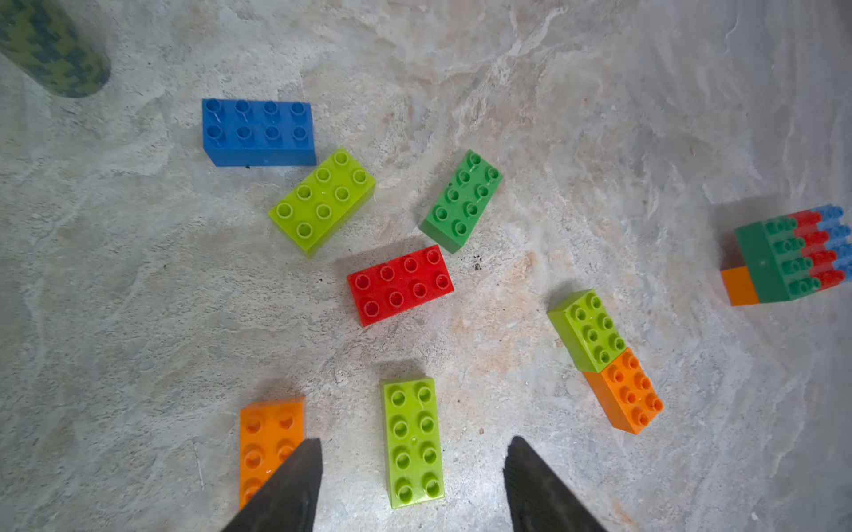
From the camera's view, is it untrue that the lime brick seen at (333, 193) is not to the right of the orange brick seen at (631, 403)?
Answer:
no
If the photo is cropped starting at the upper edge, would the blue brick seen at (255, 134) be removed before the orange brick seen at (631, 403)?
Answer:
yes
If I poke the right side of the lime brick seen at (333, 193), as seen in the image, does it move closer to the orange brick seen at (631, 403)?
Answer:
no
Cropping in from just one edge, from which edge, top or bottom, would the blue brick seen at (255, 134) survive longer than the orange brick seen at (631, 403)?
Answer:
bottom
